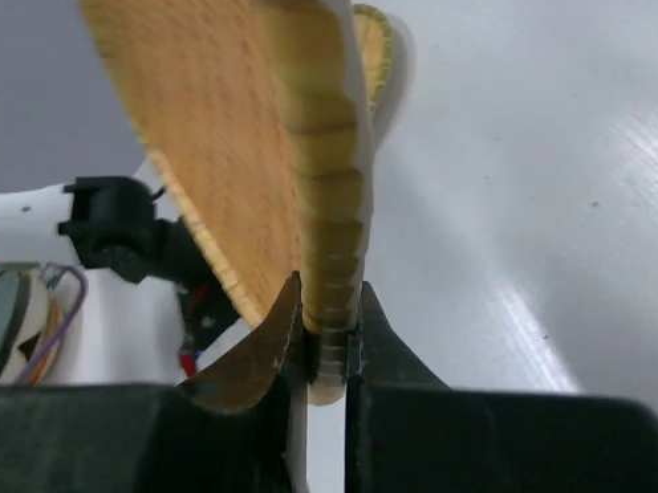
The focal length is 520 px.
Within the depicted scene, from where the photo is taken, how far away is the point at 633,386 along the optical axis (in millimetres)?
244

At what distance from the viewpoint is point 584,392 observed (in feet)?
0.851

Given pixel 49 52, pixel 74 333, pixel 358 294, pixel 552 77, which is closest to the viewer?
pixel 358 294

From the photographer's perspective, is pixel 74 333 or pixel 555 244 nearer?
pixel 555 244

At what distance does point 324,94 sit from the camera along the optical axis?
0.207ft

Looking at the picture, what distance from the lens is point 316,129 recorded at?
66mm

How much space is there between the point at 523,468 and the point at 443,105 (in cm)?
37.8

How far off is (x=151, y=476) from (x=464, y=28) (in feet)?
1.346

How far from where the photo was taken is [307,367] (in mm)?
95

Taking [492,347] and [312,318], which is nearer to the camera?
[312,318]

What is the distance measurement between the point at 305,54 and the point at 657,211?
25.9cm

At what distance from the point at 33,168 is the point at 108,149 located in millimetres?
107

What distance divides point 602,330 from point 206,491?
10.29 inches

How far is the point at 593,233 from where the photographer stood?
0.277m

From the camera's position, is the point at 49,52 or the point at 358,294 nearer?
the point at 358,294

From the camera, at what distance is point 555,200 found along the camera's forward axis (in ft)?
0.976

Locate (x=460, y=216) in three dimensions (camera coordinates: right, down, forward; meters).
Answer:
(0.088, -0.020, 0.344)

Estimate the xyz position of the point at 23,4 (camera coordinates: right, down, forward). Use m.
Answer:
(-0.363, -0.288, 0.620)

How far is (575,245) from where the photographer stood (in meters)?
0.282

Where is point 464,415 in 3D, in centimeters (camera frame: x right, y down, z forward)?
(0.9, 1.1, 3.3)

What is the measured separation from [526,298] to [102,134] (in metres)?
0.679

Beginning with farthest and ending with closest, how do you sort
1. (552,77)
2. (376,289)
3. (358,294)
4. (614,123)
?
(376,289), (552,77), (614,123), (358,294)

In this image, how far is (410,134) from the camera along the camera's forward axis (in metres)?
0.399
